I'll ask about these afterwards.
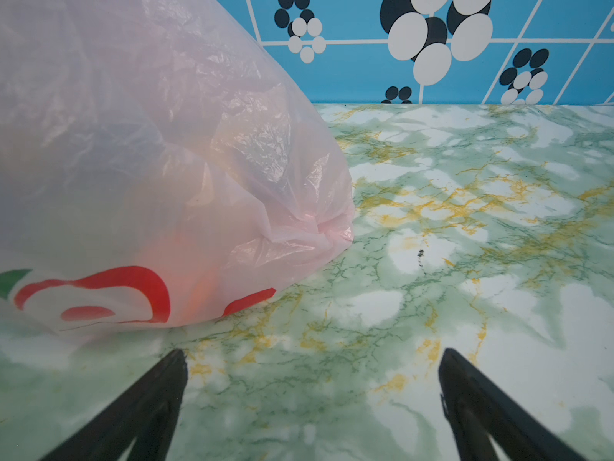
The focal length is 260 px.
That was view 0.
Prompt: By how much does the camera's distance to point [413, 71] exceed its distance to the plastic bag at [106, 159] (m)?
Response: 0.298

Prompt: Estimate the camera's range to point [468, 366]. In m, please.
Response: 0.082

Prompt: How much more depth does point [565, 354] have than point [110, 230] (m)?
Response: 0.074

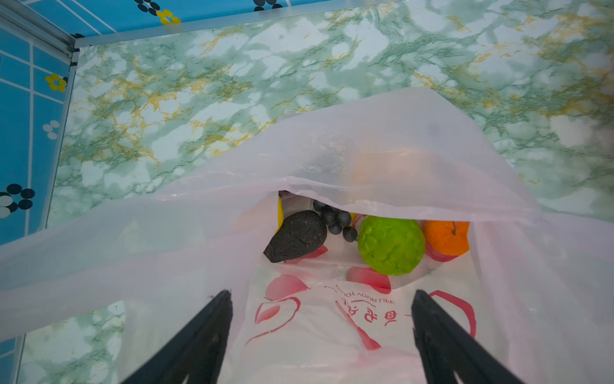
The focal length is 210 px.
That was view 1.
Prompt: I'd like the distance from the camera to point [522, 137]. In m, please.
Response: 0.287

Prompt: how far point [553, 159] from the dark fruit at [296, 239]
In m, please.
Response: 0.343

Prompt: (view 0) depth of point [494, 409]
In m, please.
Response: 0.068

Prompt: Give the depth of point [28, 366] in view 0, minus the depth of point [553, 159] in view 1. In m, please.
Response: -0.109

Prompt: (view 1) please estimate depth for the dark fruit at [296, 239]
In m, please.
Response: 0.254

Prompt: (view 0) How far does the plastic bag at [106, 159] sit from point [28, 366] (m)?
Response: 0.171

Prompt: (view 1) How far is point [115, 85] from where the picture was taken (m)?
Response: 0.377

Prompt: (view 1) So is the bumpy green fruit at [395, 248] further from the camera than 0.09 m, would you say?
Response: Yes.

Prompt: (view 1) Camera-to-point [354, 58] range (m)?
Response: 0.332

